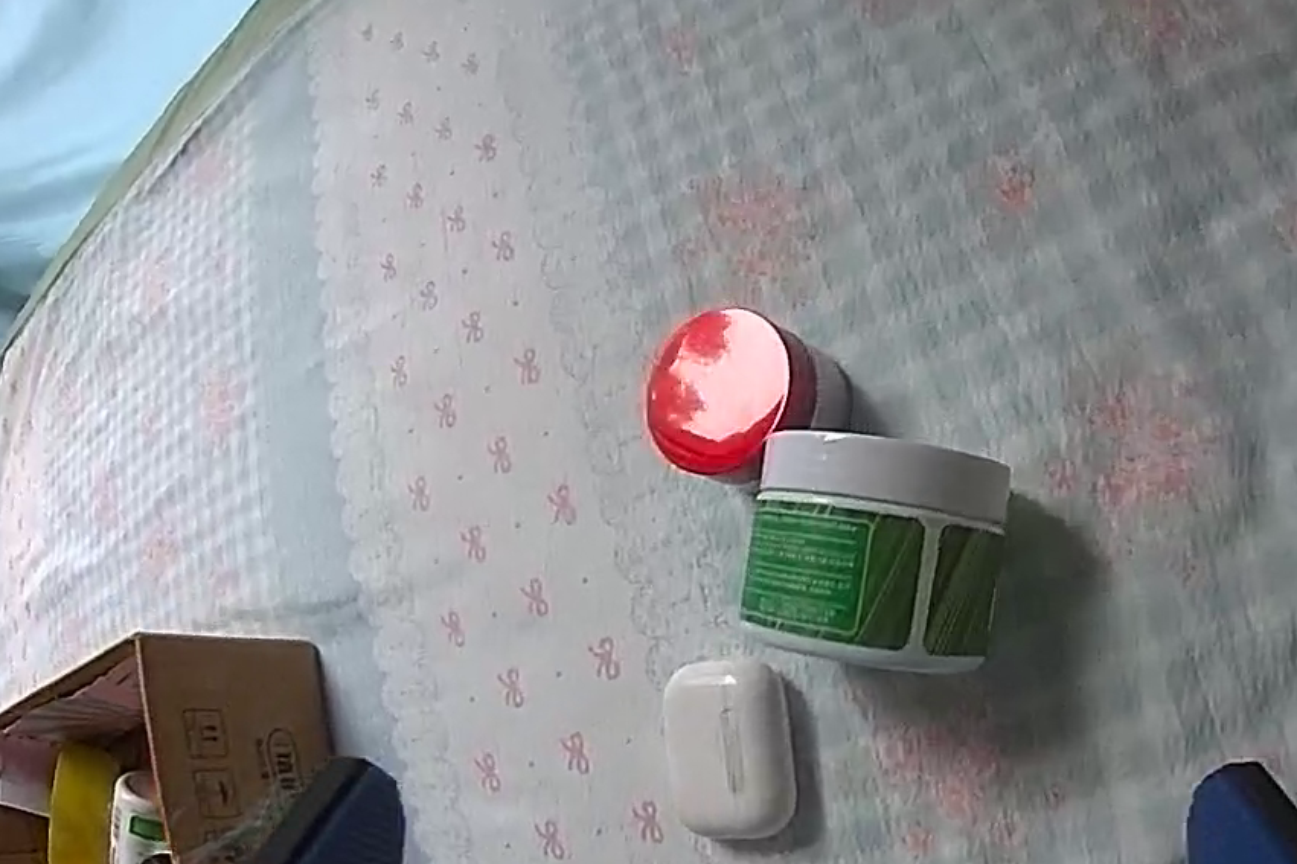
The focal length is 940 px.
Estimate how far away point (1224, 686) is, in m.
0.23
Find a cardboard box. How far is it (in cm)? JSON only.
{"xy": [233, 735], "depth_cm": 35.0}
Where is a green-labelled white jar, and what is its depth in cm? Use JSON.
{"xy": [884, 556], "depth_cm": 22.5}
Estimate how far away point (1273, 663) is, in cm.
22.9
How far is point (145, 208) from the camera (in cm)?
58.1
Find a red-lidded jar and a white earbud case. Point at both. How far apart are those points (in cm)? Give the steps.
Red-lidded jar: pixel (730, 392), depth: about 27.9 cm
White earbud case: pixel (730, 747), depth: about 28.7 cm
Difference across the image: about 11.0 cm
Depth difference = 28.7 - 27.9 = 0.8 cm
Distance = sqrt(difference across the image^2 + depth difference^2) = sqrt(11.0^2 + 0.8^2) = 11.0 cm
